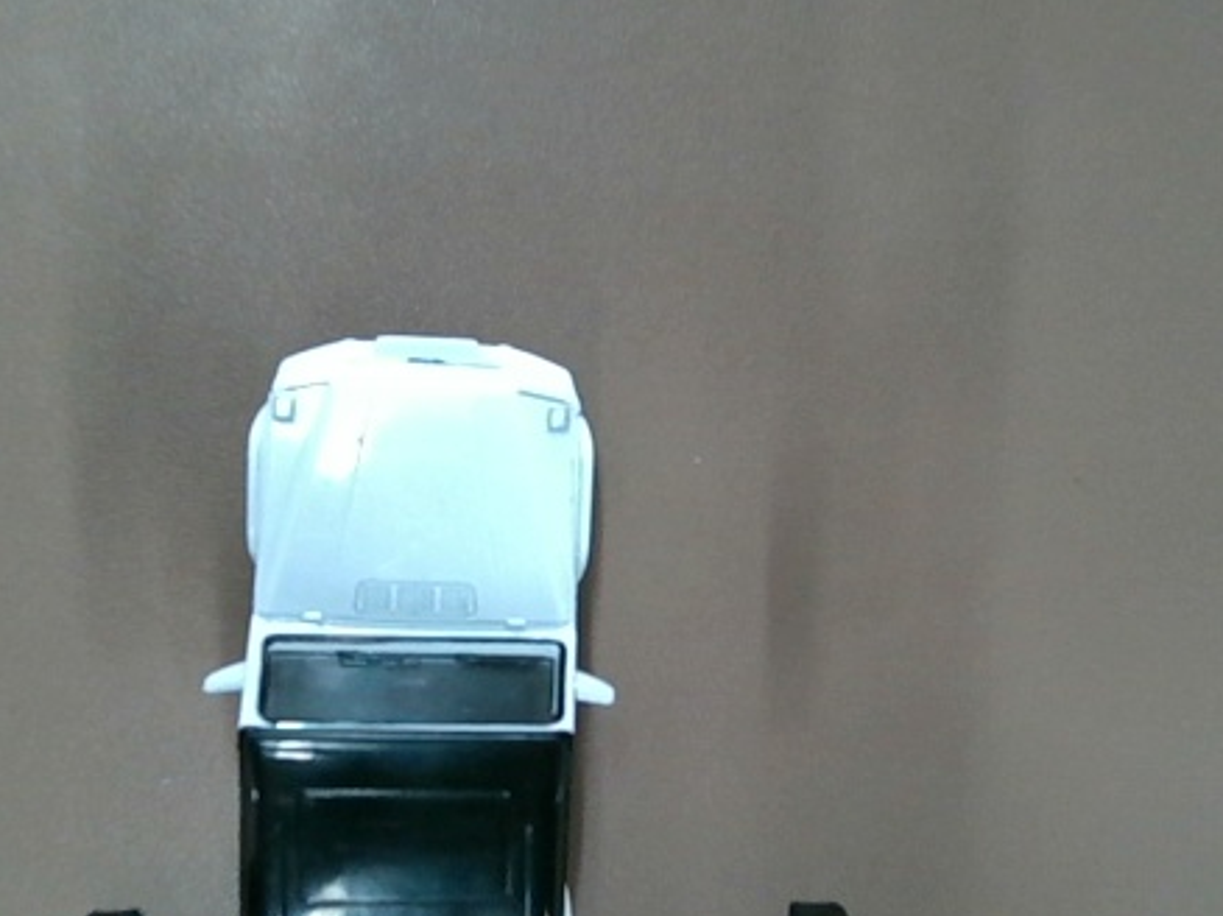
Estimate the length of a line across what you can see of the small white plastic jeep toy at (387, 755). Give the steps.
Real size ≈ 4.3 cm
Endpoints: (237, 753), (572, 758)
Size in the image = √((572 - 237)² + (758 - 753)²) = 335 px
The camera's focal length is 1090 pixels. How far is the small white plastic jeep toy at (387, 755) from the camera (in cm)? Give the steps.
Depth = focal length · real size / size in the image = 1090 · 4.3 / 335 = 14.0 cm
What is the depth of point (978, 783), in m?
0.198
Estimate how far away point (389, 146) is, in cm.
17.7
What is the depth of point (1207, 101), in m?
0.186
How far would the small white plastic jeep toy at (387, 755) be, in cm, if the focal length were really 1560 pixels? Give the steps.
Depth = focal length · real size / size in the image = 1560 · 4.3 / 335 = 20.0 cm
